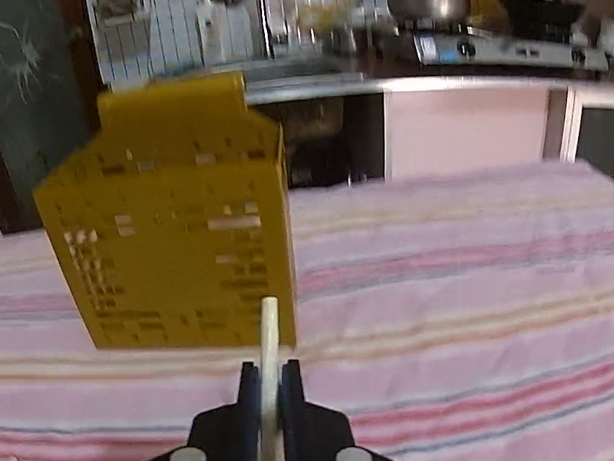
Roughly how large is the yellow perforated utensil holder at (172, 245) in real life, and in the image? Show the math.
True size: about 18.2 cm
Edges: (152, 85), (172, 348)
Size in the image = sqrt((172 - 152)^2 + (348 - 85)^2) = 264 px
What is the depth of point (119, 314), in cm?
29.0
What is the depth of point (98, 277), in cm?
27.3
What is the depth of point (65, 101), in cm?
144.2
